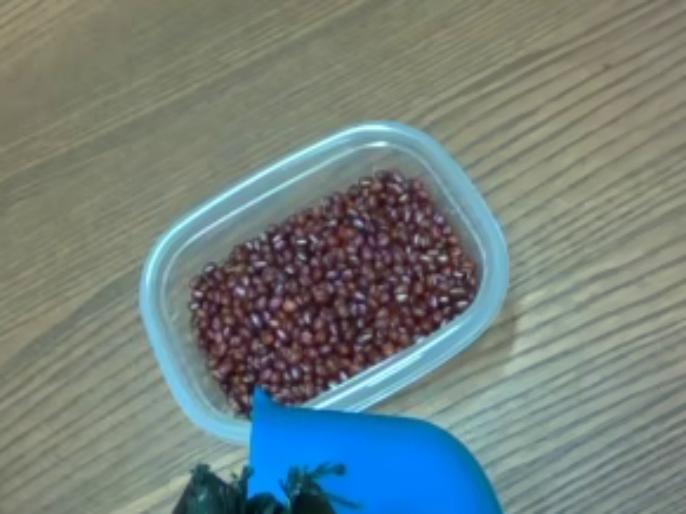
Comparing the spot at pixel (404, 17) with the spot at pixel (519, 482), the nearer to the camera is the spot at pixel (519, 482).
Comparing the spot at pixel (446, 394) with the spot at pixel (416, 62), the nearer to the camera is the spot at pixel (446, 394).
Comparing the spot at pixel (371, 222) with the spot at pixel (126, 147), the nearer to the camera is the spot at pixel (371, 222).
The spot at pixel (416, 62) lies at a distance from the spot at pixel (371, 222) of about 128 mm.
